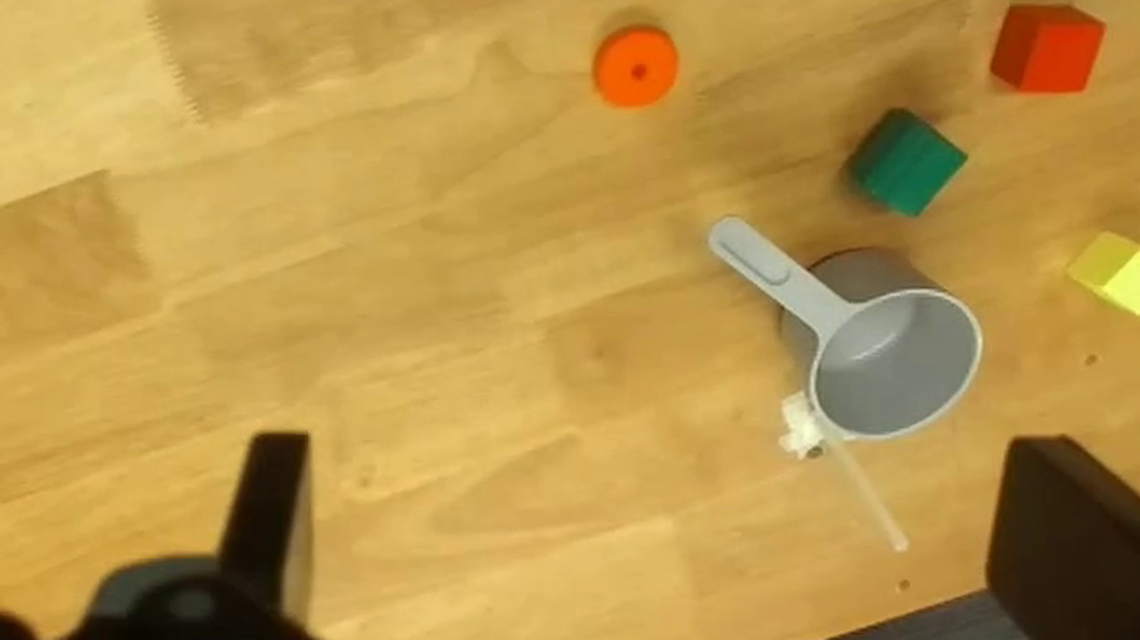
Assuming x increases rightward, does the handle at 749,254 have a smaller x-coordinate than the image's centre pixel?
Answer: no
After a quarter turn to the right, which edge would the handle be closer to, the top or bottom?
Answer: bottom
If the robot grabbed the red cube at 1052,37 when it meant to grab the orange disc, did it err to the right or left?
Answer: right
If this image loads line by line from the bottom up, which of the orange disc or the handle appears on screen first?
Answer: the handle
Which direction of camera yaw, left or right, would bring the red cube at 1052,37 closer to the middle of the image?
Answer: right
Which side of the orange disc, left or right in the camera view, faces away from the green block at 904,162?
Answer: left
